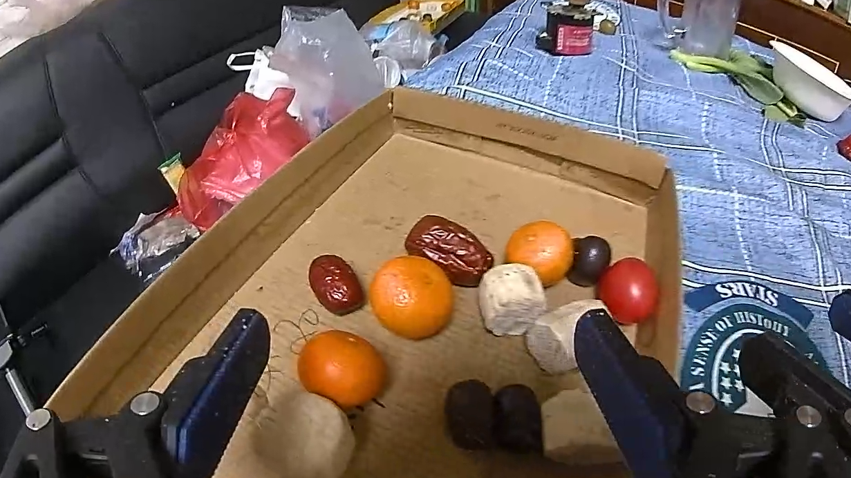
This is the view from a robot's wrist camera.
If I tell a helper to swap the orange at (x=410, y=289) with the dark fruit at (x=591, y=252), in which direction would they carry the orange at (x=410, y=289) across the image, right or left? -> right
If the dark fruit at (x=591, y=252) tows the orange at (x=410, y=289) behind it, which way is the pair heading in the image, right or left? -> right
